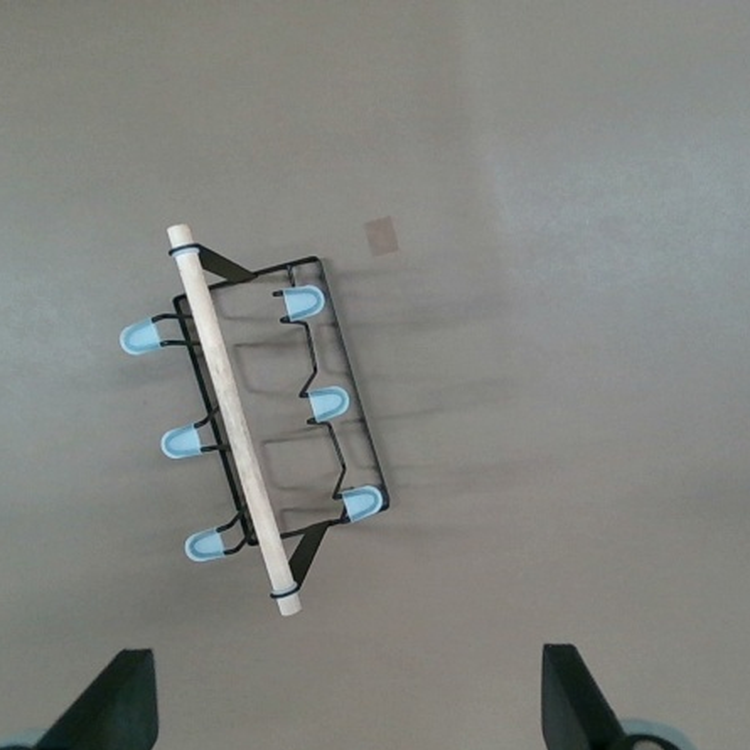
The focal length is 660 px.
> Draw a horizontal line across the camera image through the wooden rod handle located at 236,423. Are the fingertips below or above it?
below
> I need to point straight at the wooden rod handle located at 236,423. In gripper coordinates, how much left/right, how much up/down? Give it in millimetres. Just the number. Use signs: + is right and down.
[-85, -34]
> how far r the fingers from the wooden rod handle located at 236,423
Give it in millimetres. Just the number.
252
